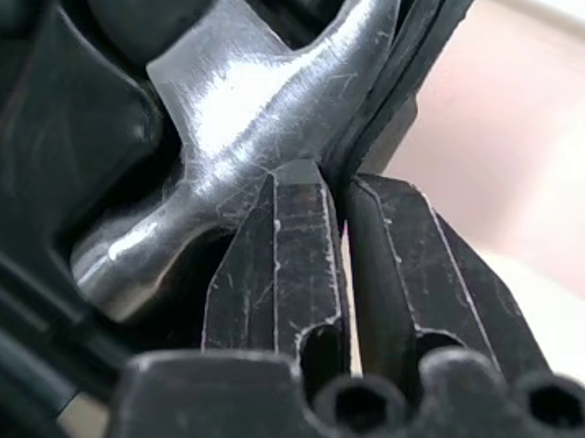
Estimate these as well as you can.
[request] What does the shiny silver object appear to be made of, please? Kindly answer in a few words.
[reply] Scratched, polished metal
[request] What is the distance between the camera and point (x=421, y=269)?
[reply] 66 millimetres
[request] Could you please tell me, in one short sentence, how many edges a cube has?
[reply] A cube has twelve edges.
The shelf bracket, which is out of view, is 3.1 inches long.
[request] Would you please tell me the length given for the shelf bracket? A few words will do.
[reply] 3.1 inches
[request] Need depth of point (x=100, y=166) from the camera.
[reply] 98 millimetres
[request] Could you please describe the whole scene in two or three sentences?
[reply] This is a close-up of two dark, scuffed gripper fingers in front of a shiny silver object with a rounded, cylindrical end. Glossy black shapes fill the left side. The background on the right is pale, pinkish and out of focus.
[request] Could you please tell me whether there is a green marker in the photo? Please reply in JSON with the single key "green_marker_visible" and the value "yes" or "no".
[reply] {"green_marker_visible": "no"}
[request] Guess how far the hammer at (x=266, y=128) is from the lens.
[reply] 90 millimetres
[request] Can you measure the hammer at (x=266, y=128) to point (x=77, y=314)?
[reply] 45 millimetres
